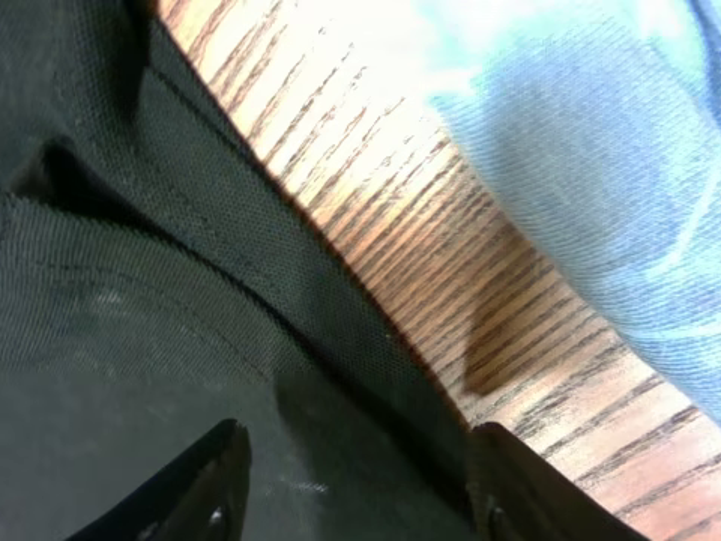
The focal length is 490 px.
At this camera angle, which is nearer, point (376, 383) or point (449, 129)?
point (449, 129)

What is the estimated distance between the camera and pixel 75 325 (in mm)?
120

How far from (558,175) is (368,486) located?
0.087 meters

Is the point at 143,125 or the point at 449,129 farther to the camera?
the point at 143,125

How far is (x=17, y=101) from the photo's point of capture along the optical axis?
10.6cm

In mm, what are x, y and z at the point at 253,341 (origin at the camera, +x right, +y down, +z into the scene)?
(-25, 16, 112)

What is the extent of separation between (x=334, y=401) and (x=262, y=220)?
44 millimetres

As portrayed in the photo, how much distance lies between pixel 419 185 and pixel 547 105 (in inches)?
1.30

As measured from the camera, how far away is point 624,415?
0.100 m

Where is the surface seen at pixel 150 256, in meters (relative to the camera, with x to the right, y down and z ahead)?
(-0.047, -0.003, 0.108)

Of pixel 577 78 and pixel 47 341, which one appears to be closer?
pixel 577 78

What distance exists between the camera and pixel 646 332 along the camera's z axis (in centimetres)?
7.5

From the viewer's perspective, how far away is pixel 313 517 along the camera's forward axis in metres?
0.127

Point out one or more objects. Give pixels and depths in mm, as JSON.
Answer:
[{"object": "black hem", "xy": [256, 254], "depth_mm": 105}]

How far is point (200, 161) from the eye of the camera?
100 millimetres

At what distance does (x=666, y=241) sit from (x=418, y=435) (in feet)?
0.220

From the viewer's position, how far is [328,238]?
102mm

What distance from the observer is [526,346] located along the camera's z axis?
0.100 meters
